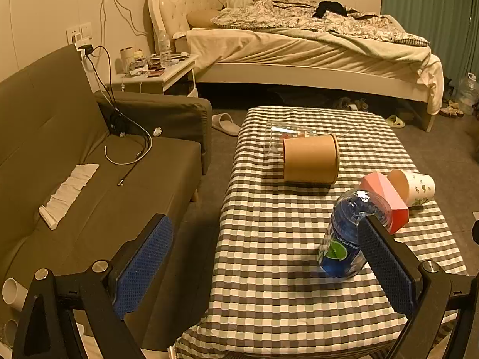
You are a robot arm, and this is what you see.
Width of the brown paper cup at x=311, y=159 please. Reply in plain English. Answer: Best guess: 88 mm.
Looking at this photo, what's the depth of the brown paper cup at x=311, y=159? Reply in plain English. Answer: About 370 mm from the camera.
